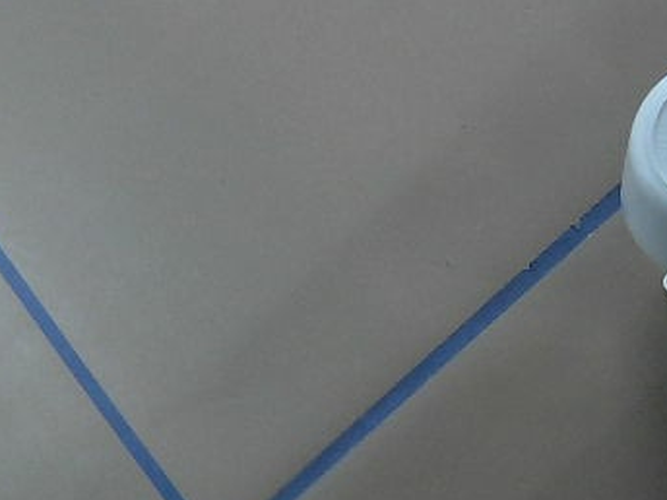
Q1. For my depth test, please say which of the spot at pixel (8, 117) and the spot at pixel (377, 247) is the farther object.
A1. The spot at pixel (8, 117)

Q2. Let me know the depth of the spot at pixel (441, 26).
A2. ~478 millimetres

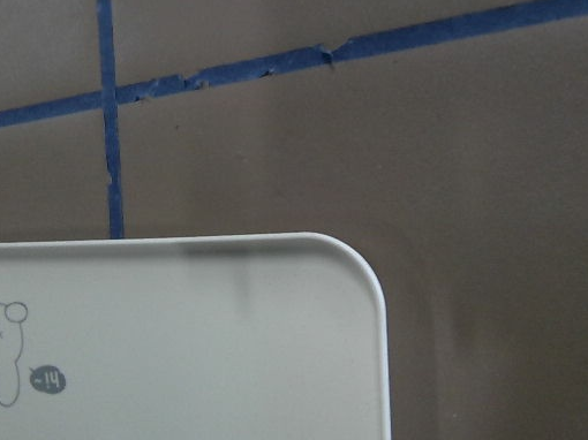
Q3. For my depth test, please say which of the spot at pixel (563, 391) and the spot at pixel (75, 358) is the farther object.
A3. The spot at pixel (75, 358)

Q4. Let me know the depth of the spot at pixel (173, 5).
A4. ~281 millimetres

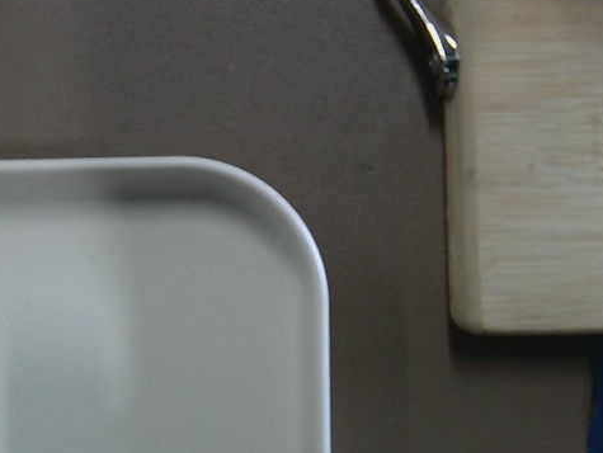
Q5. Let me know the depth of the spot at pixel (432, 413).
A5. ~152 millimetres

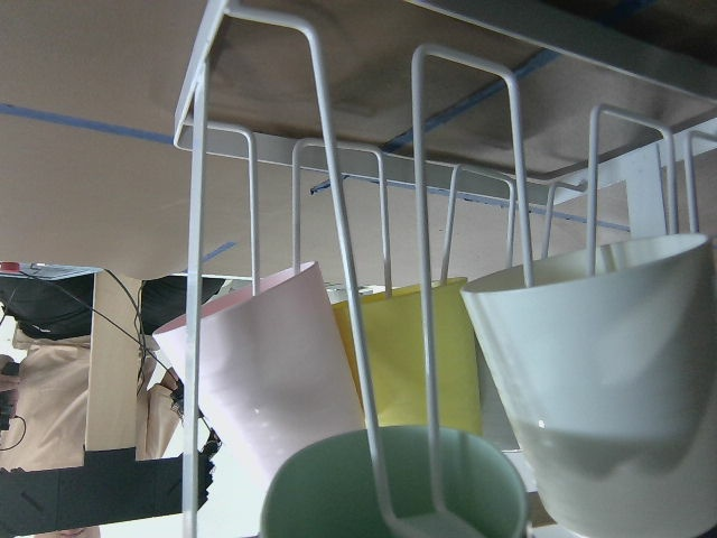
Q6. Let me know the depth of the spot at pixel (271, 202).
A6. ~360 millimetres

